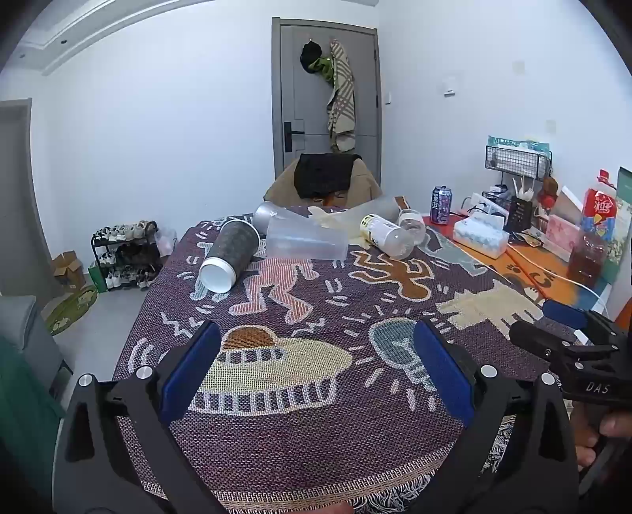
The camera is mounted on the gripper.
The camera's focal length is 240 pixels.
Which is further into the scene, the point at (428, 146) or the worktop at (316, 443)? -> The point at (428, 146)
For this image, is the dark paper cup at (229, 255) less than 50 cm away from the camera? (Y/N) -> Y
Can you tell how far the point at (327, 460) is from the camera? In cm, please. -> 15.2 cm
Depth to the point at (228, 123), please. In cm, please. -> 153.6 cm
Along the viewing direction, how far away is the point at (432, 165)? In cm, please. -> 132.1 cm
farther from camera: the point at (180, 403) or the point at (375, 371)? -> The point at (375, 371)
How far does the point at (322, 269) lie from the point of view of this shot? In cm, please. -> 45.2 cm
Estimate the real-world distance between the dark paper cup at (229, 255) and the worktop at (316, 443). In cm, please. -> 30.6 cm
